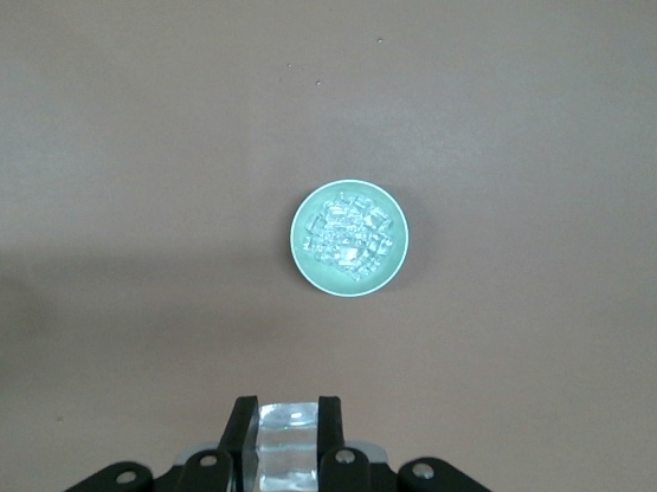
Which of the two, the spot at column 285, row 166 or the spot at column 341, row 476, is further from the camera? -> spot at column 285, row 166
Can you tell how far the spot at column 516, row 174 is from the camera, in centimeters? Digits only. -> 56.9
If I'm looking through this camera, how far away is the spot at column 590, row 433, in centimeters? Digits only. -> 61.4
